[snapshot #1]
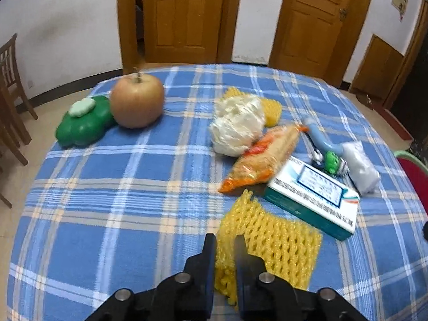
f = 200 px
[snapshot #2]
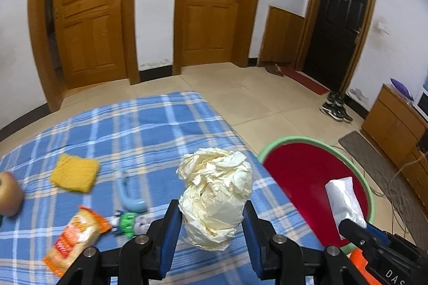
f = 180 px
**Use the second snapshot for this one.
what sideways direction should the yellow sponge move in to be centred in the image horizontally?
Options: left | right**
right

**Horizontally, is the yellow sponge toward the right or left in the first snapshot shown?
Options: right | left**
right

